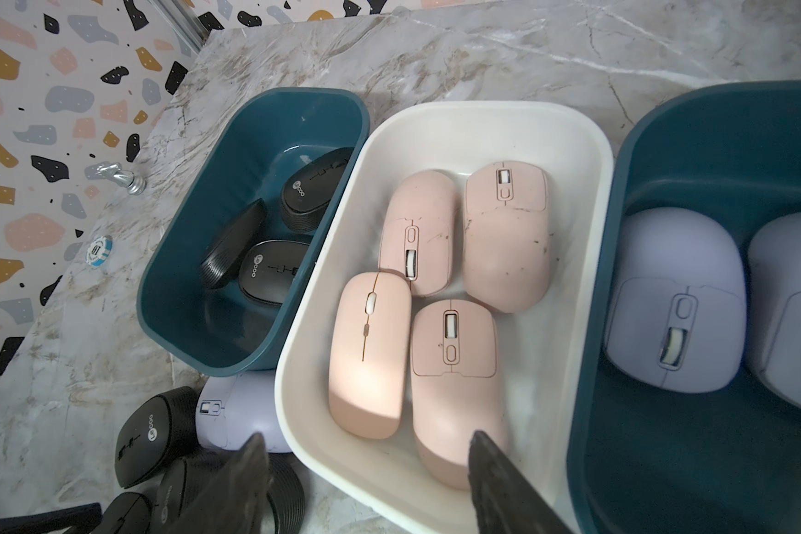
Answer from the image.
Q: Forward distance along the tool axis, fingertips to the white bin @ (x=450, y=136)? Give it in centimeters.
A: 20.3 cm
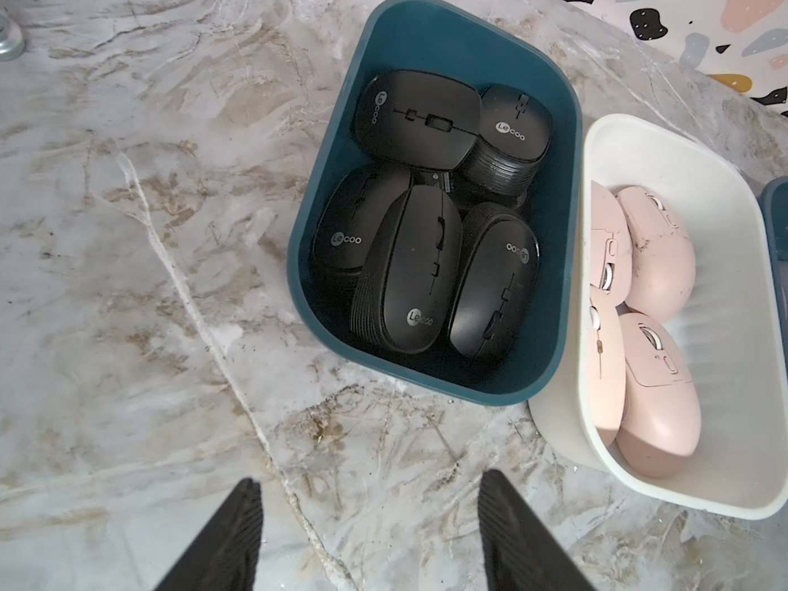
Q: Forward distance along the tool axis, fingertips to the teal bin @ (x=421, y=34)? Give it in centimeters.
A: 26.0 cm
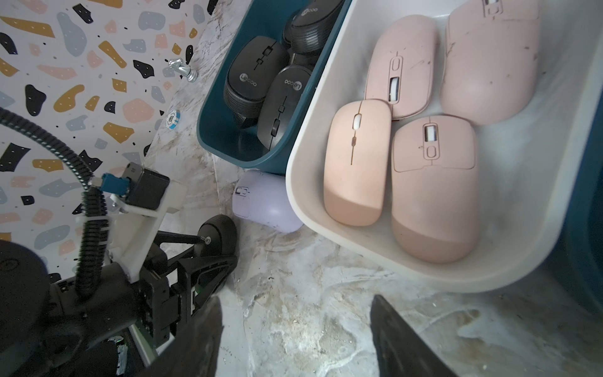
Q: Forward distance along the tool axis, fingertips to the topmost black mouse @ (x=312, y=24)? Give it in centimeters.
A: 20.4 cm
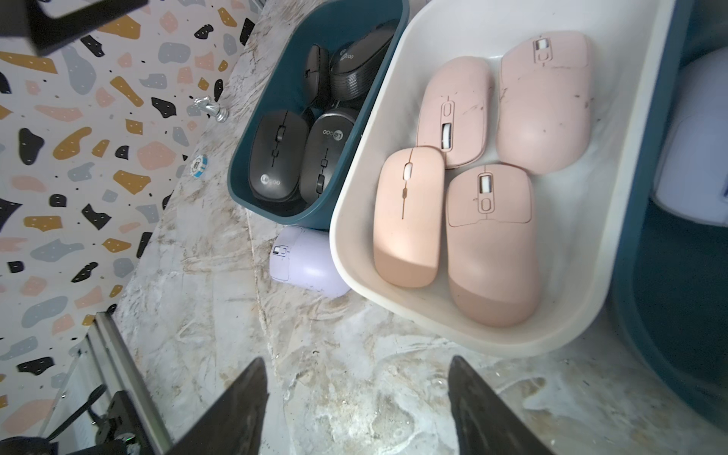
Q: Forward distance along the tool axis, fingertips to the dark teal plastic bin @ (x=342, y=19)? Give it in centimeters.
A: 30.8 cm
